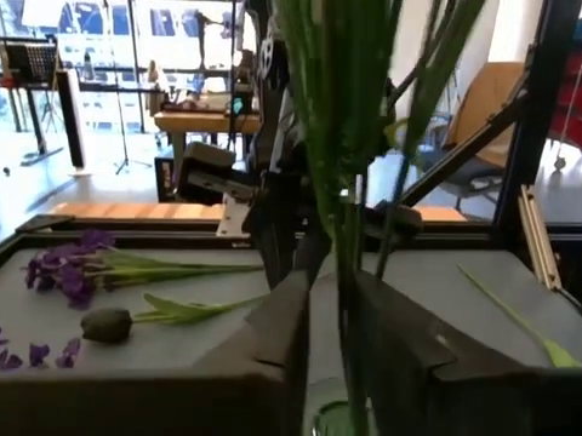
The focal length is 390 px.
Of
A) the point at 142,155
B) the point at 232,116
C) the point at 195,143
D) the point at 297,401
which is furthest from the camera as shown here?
the point at 142,155

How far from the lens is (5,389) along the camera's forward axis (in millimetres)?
35

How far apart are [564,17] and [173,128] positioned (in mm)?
1631

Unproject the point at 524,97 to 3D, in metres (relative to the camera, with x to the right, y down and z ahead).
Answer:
(0.316, -0.164, 0.527)

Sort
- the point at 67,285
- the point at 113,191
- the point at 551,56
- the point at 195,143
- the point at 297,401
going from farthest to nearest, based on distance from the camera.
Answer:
1. the point at 113,191
2. the point at 551,56
3. the point at 67,285
4. the point at 195,143
5. the point at 297,401

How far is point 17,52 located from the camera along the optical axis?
3330 mm

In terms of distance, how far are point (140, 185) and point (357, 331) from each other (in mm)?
3496

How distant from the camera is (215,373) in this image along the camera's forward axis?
0.115ft

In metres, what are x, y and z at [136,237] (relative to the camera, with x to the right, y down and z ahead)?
(-0.227, 0.029, 0.576)

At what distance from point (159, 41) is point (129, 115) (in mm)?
740

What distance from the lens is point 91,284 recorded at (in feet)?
1.505

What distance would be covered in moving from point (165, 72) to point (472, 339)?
408.2cm

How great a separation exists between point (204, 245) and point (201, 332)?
0.193m

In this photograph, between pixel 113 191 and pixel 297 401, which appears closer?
pixel 297 401

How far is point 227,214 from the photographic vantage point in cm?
64.5

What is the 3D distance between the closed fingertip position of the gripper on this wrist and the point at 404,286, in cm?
42.1

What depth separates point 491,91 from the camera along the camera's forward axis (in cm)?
240.8

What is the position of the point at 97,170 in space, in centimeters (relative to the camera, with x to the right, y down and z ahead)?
(-179.4, -44.4, 363.9)

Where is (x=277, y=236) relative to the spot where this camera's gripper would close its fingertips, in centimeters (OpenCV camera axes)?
(-2.0, -0.7, 16.0)

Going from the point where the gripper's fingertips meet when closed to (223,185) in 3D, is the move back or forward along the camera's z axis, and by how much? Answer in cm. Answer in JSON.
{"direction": "forward", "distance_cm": 17.1}

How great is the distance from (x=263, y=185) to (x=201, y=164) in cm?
4.4

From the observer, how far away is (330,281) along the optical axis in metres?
0.506

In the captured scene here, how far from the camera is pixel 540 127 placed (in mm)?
540

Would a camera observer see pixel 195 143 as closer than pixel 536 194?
Yes

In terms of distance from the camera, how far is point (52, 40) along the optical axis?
11.063 feet

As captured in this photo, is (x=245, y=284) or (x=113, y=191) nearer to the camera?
(x=245, y=284)

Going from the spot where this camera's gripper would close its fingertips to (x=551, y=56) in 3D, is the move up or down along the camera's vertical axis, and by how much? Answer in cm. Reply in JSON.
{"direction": "up", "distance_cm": 23.1}
